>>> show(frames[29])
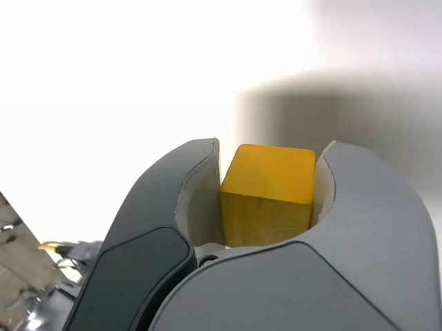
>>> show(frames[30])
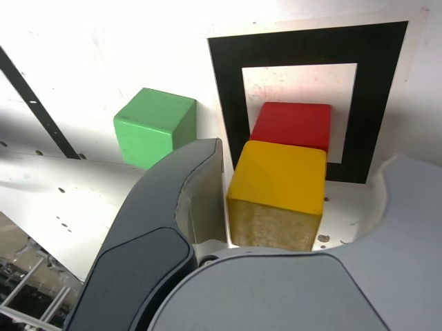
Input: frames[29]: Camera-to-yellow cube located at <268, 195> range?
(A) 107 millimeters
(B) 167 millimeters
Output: A
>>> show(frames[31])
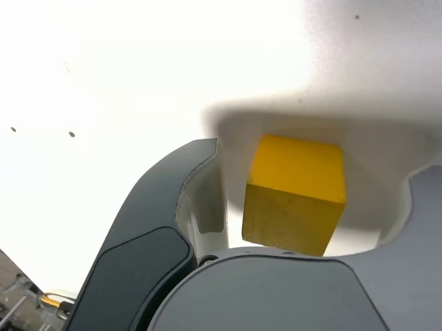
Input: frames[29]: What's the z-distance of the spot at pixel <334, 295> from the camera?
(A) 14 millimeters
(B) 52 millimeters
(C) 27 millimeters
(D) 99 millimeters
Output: B
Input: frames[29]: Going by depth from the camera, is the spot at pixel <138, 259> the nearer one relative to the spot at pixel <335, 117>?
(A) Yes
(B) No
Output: A
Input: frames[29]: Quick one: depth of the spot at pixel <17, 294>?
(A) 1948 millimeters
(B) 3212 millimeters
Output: B
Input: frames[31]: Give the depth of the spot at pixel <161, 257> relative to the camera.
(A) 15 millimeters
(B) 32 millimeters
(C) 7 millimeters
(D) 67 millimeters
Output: D
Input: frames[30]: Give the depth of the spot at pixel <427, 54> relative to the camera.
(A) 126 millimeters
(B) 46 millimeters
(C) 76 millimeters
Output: A
